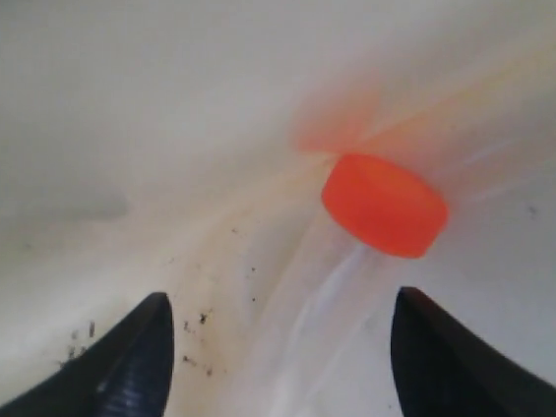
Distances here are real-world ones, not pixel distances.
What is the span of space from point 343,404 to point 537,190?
10.3 cm

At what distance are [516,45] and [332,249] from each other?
0.08 meters

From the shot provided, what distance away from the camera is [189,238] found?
17.6 cm

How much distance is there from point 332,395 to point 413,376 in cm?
8.6

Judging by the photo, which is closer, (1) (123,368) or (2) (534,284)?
(1) (123,368)

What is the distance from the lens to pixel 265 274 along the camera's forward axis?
0.594ft

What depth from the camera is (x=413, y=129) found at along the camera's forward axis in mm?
146

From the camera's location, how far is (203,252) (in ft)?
0.59

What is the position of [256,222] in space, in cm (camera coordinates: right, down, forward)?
(-0.8, 0.5, 17.7)

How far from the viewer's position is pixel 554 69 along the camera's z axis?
0.13 m

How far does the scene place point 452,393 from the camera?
8.7cm

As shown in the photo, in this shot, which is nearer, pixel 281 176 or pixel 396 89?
pixel 396 89

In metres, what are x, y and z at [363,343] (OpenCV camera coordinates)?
(0.030, 0.048, 0.173)

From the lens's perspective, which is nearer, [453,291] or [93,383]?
[93,383]

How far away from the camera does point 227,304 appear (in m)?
0.19

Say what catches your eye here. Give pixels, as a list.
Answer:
- orange-red cap [383, 203]

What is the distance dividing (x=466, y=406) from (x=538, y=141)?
0.275 ft

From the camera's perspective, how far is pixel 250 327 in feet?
0.61
